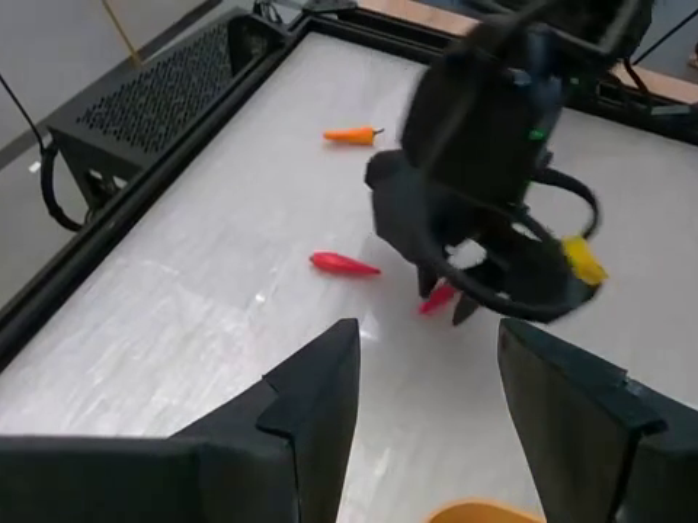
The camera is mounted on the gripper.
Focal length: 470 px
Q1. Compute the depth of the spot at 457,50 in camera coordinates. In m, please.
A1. Close to 0.198 metres.

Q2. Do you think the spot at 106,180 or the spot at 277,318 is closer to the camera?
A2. The spot at 277,318 is nearer the lens.

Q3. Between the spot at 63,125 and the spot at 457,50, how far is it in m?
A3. It's about 0.920 metres.

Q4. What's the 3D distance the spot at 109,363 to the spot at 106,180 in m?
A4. Best guess: 0.711 metres.

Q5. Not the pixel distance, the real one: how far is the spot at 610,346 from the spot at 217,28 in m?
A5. The distance is about 1.125 metres.

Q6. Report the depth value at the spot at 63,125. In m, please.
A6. That's 0.904 metres.

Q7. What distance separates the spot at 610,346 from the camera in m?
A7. Roughly 0.379 metres from the viewpoint.

